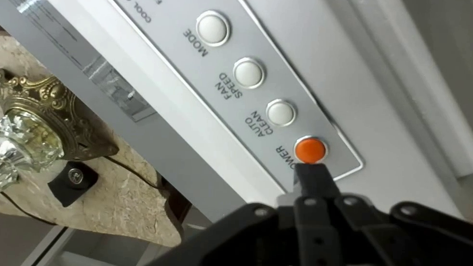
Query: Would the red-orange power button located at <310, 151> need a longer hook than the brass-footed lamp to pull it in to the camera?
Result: no
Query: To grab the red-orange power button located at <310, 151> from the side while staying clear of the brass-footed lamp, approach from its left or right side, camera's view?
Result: right
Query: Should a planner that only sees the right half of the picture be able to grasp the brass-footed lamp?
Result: no
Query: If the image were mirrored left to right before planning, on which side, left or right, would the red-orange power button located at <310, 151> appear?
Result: left
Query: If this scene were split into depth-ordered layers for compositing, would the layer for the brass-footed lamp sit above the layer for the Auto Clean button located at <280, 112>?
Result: no
